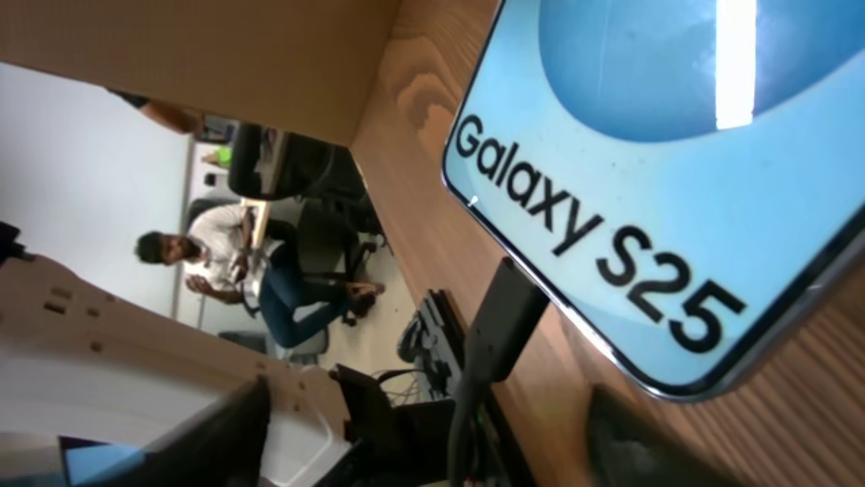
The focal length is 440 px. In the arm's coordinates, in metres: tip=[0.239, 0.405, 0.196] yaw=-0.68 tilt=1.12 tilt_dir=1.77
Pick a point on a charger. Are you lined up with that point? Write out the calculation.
Charger: at (493, 332)
Going straight down, the gripper lands at: (805, 364)
Error right in the picture ≈ 0.017 m (as if seen from straight overhead; perspective puts the point's pixel left of the landing spot)
Error up in the picture ≈ 0.015 m
Picture right, in the arm's axes = (cos(yaw), sin(yaw)) = (cos(-0.68), sin(-0.68)) = (0.778, -0.629)
Picture up, in the arm's axes = (-sin(yaw), cos(yaw)) = (0.629, 0.778)
Move = error right × picture right + error up × picture up = 0.017 × (0.778, -0.629) + 0.015 × (0.629, 0.778) = (0.023, 0.001) m
Goal = tip + move = (0.239, 0.405) + (0.023, 0.001) = (0.262, 0.406) m
Distance to move = √(0.023² + 0.001²) = 0.023 m
Lined up (within 0.02 m)? 0.023 ≥ 0.02, so no
